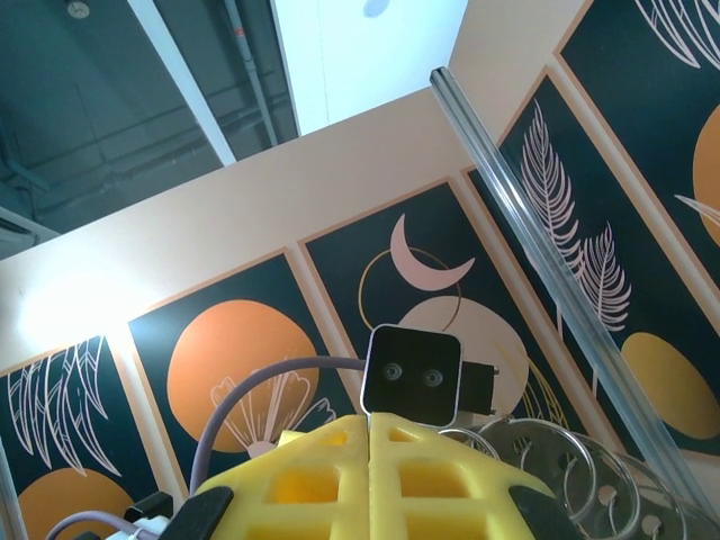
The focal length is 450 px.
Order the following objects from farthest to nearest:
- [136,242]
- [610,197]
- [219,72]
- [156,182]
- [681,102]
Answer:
[156,182]
[219,72]
[136,242]
[610,197]
[681,102]

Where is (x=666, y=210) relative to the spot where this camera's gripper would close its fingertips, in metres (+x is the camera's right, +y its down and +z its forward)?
(0.386, -0.115, 0.463)

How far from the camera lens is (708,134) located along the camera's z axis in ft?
1.529

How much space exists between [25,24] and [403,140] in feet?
7.509

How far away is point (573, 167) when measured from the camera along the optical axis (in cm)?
68.2

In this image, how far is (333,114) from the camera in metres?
2.590

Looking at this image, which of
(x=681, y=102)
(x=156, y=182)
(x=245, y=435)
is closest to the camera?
(x=681, y=102)

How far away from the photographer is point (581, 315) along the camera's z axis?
0.799m

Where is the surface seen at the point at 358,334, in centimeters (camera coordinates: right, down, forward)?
(-0.2, 10.8, 80.2)

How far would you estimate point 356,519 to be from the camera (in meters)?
0.056

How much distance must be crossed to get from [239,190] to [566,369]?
69.1 cm

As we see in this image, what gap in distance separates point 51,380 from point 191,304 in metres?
0.269

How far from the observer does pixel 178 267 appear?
81.3cm

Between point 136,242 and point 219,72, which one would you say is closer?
point 136,242

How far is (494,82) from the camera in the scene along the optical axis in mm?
777

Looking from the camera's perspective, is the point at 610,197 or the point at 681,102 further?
the point at 610,197

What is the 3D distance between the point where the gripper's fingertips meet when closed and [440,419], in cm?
11.0

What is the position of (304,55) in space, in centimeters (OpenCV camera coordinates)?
(-26.7, -105.8, 213.6)

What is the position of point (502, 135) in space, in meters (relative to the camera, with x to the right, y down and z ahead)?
(0.265, -0.259, 0.823)

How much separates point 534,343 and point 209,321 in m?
0.590

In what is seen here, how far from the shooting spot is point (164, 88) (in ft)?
8.810

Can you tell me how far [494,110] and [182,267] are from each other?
2.100 ft

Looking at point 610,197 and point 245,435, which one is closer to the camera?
point 610,197

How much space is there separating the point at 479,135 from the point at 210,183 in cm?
53.0

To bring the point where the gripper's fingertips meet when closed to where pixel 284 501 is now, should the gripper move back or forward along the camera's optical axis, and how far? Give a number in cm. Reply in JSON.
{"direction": "back", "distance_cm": 2.3}

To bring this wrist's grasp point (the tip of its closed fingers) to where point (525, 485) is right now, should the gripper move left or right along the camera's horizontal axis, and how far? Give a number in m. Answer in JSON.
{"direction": "right", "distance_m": 0.022}

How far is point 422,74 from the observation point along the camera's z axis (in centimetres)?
253.5
